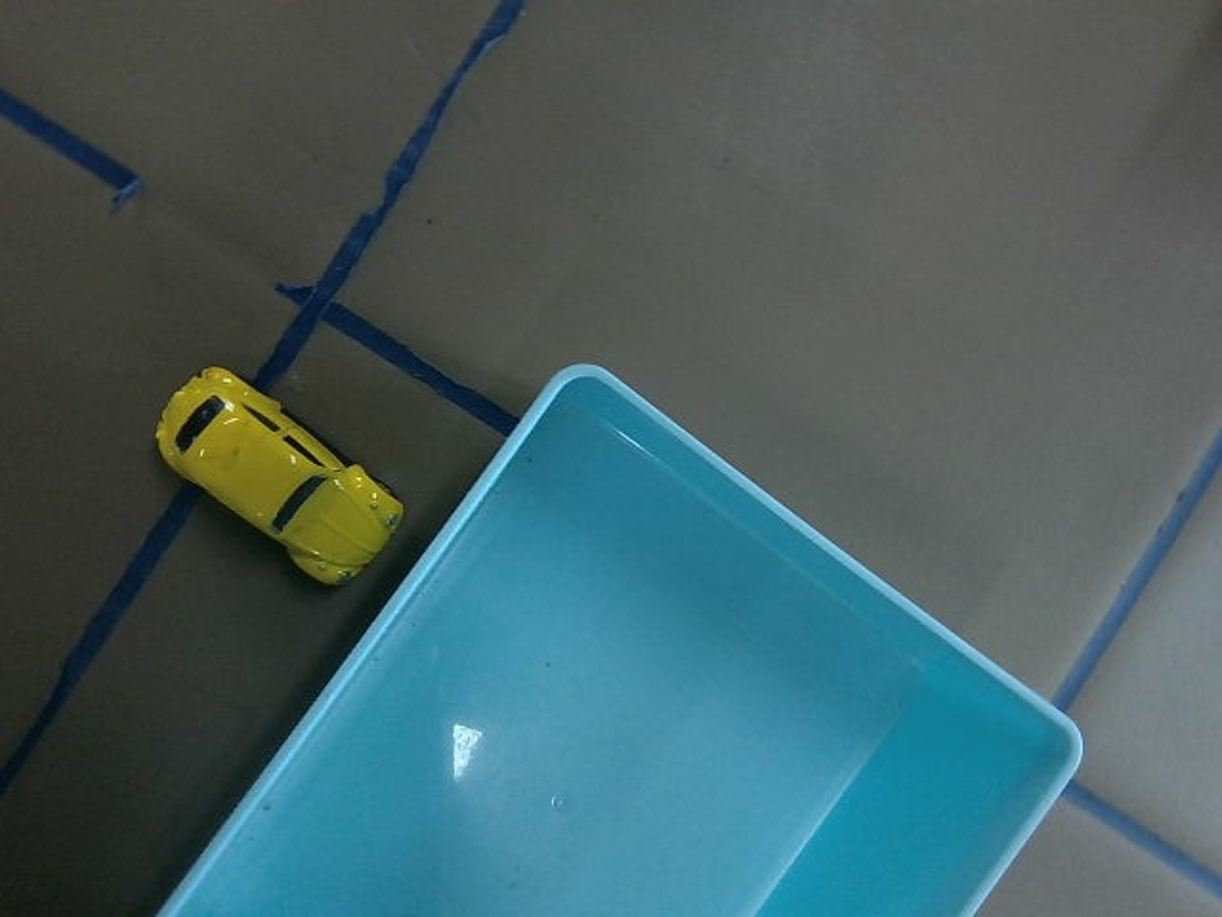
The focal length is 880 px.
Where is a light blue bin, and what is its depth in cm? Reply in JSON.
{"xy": [634, 698], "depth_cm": 41.1}
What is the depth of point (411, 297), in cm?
39.6
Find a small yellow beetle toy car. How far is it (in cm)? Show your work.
Location: (226, 438)
Opposite edges: (175, 396), (376, 553)
Span in the image = sqrt((376 - 175)^2 + (553 - 396)^2) = 255 px
Actual span ≈ 10.5 cm
Depth = focal length * actual span / span in the image = 880 * 10.5 / 255 = 36.2 cm
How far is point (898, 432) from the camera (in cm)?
42.4
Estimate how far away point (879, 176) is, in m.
0.417
